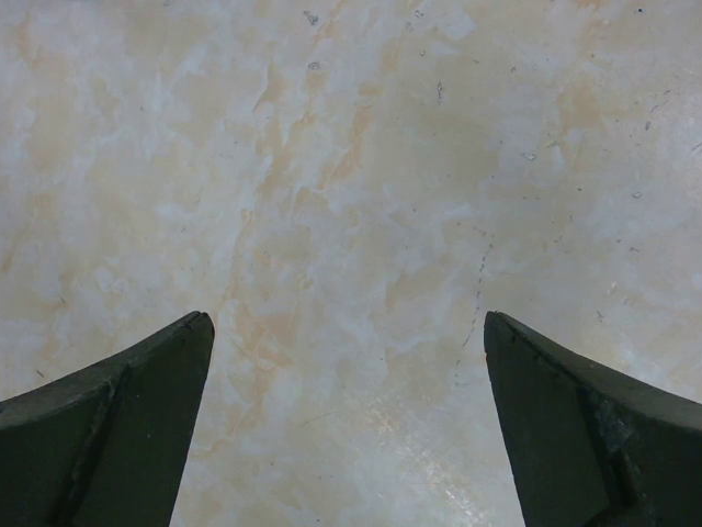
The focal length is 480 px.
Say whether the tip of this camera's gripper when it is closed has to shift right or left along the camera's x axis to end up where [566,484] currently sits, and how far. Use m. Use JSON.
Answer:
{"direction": "right", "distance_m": 0.044}

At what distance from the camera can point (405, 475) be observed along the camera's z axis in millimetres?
234

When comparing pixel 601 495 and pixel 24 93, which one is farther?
pixel 24 93

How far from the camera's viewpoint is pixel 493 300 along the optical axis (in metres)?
0.22

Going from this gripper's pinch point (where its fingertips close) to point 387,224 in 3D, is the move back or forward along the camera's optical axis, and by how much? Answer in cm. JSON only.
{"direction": "forward", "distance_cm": 8.6}

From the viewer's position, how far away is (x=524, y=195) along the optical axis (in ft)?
0.70

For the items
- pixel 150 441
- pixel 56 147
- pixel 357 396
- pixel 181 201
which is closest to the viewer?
pixel 150 441

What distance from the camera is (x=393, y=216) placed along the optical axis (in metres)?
0.23

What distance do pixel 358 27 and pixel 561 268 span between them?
0.15m

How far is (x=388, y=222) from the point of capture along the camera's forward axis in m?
0.23

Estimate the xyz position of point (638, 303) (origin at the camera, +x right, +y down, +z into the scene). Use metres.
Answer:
(0.120, 0.017, 0.198)

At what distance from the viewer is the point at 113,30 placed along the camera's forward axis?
0.967 feet

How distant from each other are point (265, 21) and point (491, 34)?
12.1 cm

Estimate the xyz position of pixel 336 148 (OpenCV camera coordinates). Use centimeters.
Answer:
(-0.8, -5.9, 24.4)

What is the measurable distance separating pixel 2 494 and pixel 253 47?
24.9 centimetres

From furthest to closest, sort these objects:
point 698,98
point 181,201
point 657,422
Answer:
point 181,201 → point 698,98 → point 657,422

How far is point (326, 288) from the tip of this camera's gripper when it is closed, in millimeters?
98

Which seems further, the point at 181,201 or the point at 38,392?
the point at 181,201

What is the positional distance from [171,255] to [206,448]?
0.378ft

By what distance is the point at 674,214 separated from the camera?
193 millimetres

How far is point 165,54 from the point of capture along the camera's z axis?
0.28 meters

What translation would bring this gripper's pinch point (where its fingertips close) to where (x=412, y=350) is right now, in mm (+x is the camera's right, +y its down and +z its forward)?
(31, 23, 82)

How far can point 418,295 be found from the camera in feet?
0.76

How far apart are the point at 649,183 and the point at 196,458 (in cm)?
27.3

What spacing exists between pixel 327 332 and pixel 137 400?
0.15 metres

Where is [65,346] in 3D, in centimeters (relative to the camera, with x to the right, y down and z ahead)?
(-19.1, 5.5, 31.3)

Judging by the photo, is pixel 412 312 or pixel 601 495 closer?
pixel 601 495
